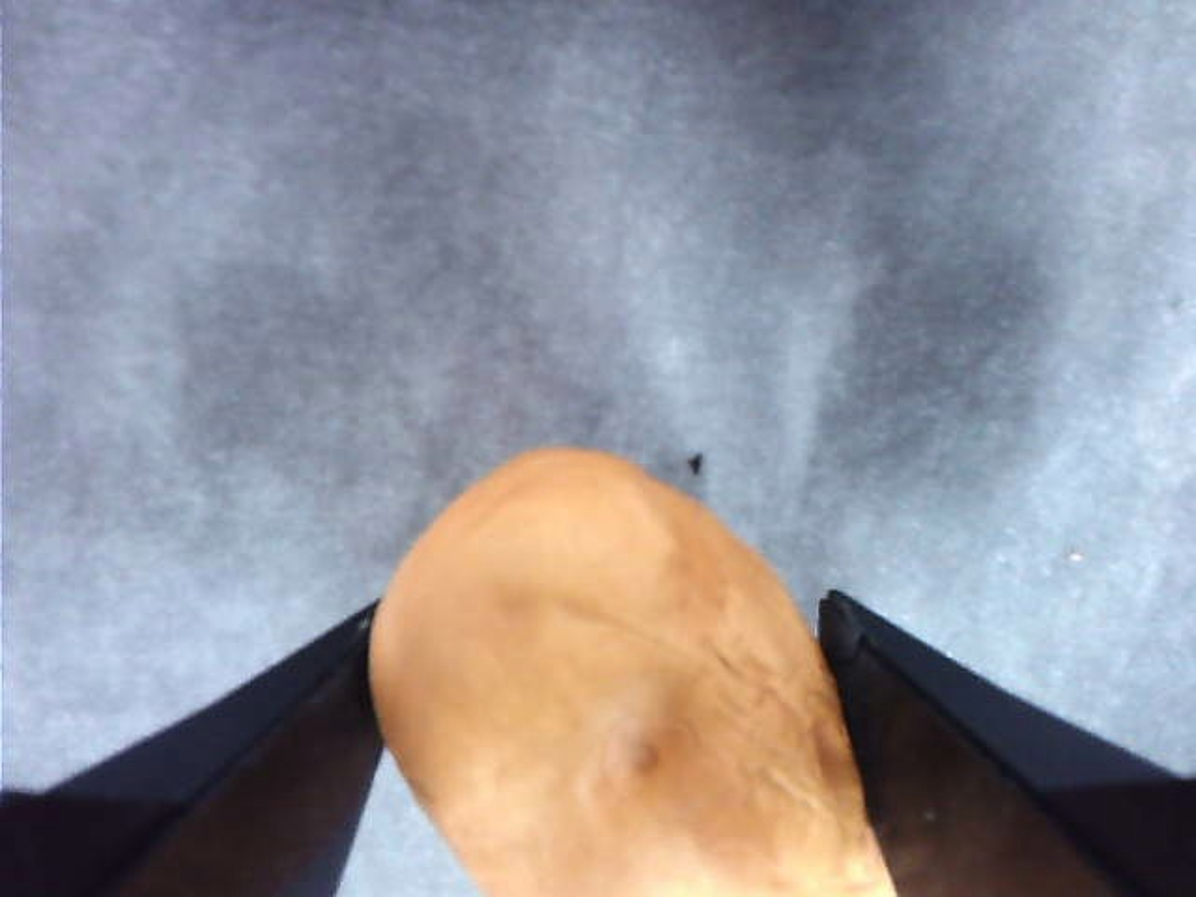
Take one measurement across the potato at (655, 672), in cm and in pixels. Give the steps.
Physical size ≈ 5.7 cm
Endpoints: (370, 672), (828, 672)
Size in the image = 828 − 370 = 458 px
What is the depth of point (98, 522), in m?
0.141
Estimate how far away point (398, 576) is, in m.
0.105
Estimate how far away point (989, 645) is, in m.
0.169
